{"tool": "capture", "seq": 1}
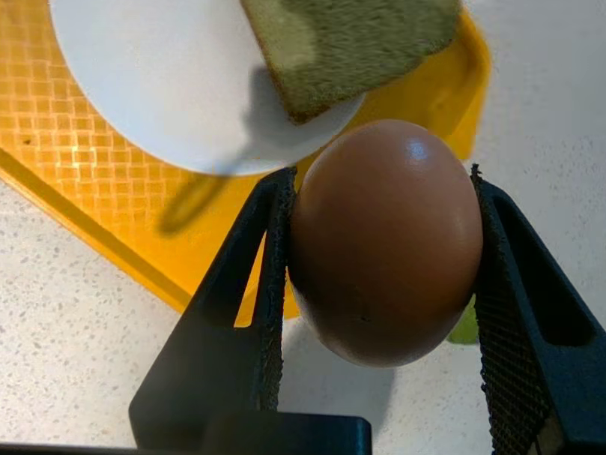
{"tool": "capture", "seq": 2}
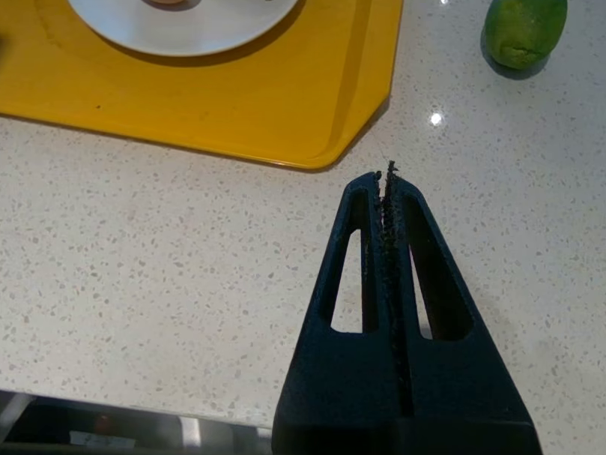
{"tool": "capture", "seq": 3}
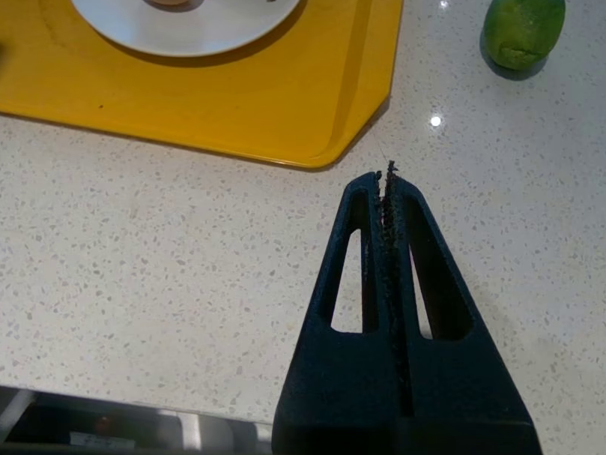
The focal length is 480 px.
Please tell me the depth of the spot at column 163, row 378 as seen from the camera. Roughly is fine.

approx. 283 mm

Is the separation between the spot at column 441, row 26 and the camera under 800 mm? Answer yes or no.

yes

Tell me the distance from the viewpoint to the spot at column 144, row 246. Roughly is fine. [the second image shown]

approx. 307 mm

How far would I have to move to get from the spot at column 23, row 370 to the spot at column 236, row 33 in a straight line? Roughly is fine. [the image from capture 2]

approx. 257 mm

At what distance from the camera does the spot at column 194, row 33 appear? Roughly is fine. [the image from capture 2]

approx. 354 mm

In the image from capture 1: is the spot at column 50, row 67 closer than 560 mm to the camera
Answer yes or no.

yes

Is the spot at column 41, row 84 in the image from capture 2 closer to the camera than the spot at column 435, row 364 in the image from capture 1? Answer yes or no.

yes

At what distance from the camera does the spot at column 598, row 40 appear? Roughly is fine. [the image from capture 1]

approx. 374 mm

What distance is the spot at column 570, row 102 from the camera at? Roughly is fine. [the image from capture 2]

approx. 330 mm

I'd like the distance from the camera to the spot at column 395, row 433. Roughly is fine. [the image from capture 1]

approx. 430 mm

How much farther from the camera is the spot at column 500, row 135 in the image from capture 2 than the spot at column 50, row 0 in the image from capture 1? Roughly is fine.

60 mm

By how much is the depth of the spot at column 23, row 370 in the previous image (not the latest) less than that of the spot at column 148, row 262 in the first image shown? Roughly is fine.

57 mm

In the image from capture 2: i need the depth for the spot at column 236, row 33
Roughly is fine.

approx. 351 mm

